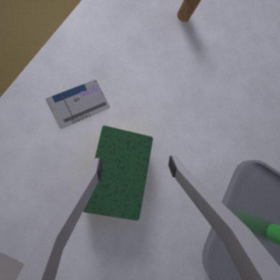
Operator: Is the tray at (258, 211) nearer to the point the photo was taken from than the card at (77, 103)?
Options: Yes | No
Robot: No
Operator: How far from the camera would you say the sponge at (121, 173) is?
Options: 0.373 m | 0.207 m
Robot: 0.207 m
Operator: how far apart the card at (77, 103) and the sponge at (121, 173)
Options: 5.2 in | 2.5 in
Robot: 5.2 in
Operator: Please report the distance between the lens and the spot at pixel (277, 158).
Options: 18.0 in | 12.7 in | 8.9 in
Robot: 12.7 in
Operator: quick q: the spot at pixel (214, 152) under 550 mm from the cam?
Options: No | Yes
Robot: Yes
